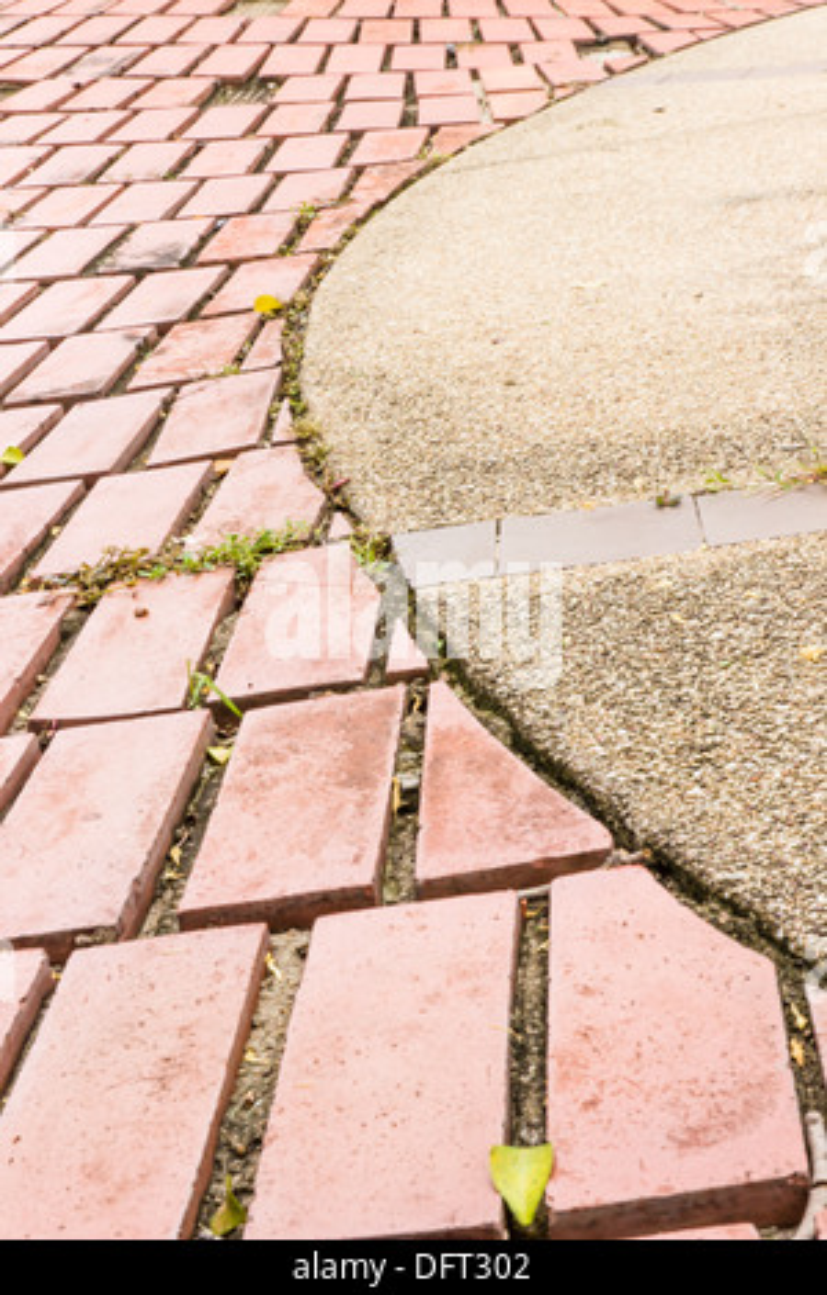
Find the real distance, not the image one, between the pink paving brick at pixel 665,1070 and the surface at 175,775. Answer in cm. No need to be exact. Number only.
33

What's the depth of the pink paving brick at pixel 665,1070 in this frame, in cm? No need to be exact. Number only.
82

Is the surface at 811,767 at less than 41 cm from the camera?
no

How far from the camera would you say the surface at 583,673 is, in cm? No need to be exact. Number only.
106

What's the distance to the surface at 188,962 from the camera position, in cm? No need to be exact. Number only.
91

